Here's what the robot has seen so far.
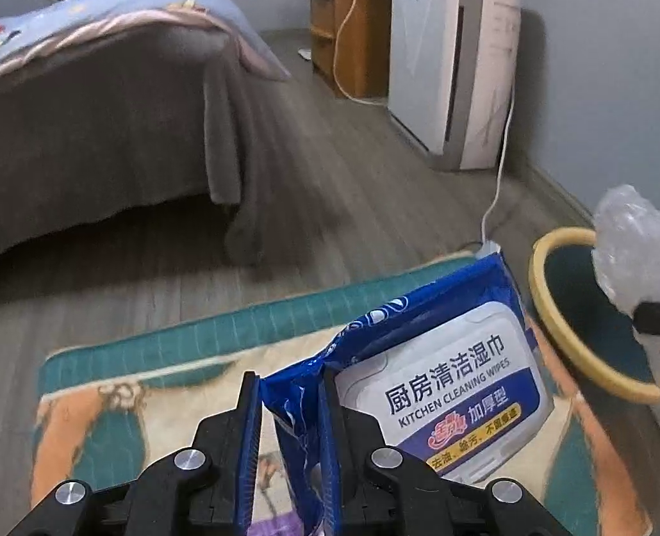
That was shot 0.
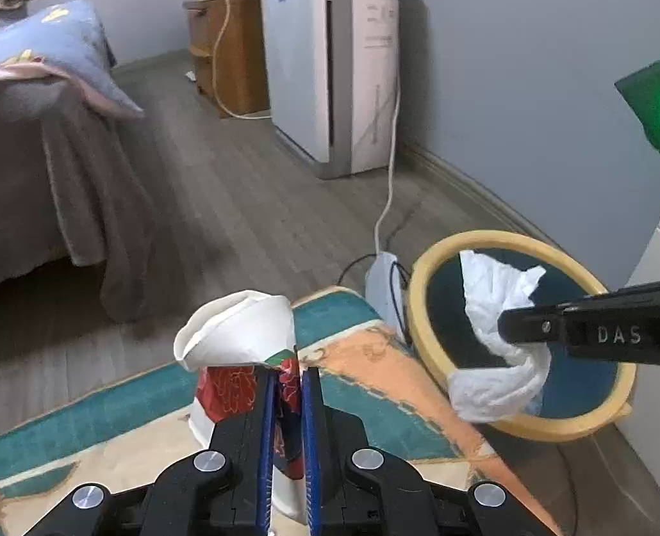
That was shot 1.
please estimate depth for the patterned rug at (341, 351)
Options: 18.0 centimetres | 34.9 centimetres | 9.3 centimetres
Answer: 34.9 centimetres
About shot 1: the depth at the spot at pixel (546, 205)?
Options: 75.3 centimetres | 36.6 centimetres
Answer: 75.3 centimetres
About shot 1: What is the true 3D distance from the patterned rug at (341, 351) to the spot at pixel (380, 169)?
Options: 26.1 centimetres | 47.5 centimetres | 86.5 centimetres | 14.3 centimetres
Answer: 86.5 centimetres
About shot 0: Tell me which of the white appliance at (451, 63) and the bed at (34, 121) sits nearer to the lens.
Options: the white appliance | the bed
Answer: the bed
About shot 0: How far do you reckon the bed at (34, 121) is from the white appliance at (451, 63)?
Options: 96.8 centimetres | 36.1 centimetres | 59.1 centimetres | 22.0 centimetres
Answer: 96.8 centimetres
